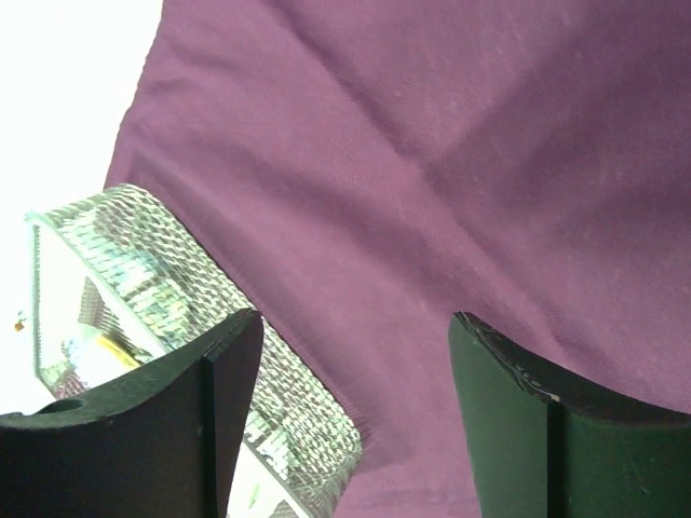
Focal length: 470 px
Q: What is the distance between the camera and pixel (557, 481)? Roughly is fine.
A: about 7cm
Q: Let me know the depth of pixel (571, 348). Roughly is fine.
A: about 18cm
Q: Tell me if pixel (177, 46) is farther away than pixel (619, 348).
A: yep
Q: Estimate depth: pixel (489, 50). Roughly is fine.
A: about 15cm
